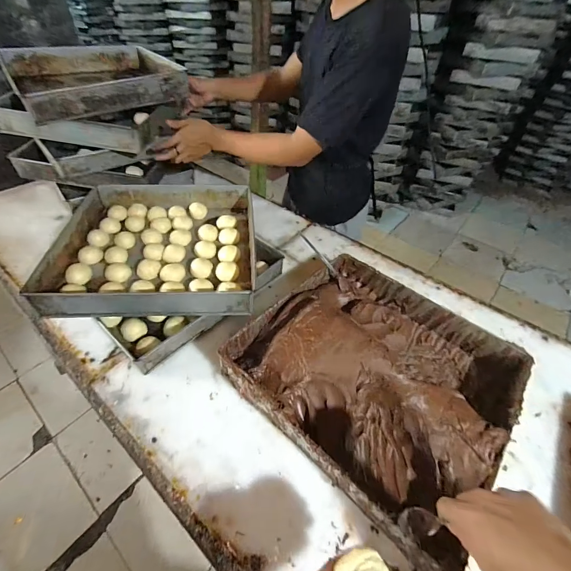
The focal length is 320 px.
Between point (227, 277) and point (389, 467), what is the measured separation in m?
0.441

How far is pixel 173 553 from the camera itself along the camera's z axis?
42.76 inches

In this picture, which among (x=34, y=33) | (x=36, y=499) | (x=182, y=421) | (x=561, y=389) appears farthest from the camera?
(x=34, y=33)

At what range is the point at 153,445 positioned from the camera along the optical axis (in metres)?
0.505

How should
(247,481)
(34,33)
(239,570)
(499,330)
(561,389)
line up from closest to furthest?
(239,570)
(247,481)
(561,389)
(499,330)
(34,33)

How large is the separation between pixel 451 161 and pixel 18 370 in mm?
2989

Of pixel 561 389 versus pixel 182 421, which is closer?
pixel 182 421

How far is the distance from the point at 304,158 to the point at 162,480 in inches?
28.49

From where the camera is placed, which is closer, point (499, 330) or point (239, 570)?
point (239, 570)

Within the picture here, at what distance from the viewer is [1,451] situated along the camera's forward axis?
1.248 meters

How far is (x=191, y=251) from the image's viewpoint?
0.746 meters

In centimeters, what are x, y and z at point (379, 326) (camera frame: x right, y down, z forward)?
(20.0, 8.6, 71.3)

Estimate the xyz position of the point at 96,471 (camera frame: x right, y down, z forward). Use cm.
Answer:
(-73.4, 71.5, 122.1)

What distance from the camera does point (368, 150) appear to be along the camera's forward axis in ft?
2.884

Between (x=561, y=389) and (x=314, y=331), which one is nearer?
(x=314, y=331)

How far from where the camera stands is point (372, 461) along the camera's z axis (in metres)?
0.524

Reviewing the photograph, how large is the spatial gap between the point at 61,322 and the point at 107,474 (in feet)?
3.016

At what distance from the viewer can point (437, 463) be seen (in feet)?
1.627

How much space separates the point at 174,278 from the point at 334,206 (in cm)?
52.4

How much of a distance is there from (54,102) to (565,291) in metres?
2.643

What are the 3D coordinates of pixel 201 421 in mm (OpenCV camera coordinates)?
(-143, 226, 538)

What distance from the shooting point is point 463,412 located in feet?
1.685

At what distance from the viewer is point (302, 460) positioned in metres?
0.507
